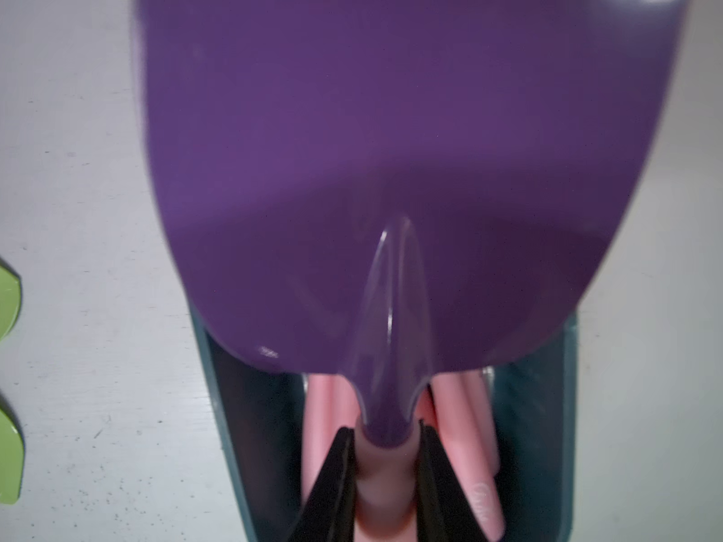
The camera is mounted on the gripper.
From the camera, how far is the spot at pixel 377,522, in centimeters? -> 8.1 cm
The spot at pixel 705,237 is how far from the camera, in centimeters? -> 16.9 cm
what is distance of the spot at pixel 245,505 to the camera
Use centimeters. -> 15.6 cm
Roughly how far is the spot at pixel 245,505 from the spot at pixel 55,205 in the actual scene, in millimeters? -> 211 mm
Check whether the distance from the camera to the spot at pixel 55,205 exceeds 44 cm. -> no
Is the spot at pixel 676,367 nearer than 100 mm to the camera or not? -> no
